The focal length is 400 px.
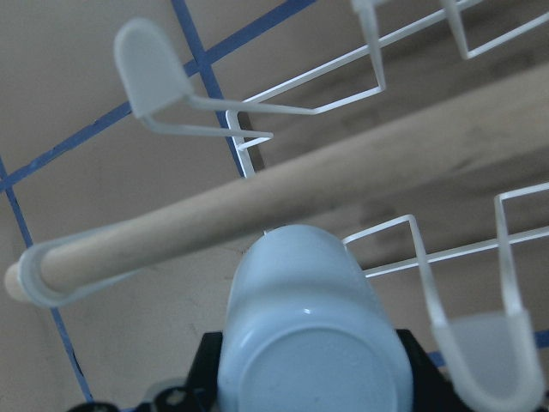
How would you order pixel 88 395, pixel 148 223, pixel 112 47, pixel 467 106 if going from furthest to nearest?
pixel 88 395 > pixel 112 47 > pixel 148 223 > pixel 467 106

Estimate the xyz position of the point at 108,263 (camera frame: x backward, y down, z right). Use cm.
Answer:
(-10.6, 1.5, -4.4)

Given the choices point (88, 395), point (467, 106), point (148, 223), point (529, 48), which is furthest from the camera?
point (88, 395)

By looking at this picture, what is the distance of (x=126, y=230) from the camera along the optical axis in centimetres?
10.2

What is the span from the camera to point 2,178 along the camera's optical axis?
0.377 m

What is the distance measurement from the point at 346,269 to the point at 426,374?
42 mm

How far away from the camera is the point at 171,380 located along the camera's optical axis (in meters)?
0.333

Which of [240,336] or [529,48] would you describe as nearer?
[240,336]

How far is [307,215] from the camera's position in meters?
0.086

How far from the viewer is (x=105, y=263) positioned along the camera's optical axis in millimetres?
106

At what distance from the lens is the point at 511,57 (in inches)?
8.34

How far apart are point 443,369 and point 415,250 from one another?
78 millimetres

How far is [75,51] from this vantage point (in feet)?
1.056

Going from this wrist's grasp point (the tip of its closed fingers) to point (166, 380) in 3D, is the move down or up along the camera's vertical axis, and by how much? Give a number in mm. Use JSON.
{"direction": "down", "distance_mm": 89}

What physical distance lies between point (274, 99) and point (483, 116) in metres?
0.206

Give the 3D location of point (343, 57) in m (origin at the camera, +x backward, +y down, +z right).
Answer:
(-0.243, -0.090, 0.041)

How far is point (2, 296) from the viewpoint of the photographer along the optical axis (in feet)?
1.323

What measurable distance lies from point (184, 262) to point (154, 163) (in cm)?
8.0

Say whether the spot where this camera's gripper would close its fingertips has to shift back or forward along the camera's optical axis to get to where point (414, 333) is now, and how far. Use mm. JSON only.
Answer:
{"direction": "forward", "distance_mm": 92}

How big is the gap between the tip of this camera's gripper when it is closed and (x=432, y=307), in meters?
0.120

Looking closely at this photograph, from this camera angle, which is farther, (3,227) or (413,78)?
(3,227)

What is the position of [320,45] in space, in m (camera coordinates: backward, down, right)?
(-0.248, -0.100, 0.027)

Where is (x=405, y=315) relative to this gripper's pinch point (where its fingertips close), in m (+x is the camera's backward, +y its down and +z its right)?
(-0.092, 0.012, 0.070)

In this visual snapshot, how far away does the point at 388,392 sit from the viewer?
0.110m

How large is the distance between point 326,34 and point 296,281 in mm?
178

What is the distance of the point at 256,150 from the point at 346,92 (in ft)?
0.232
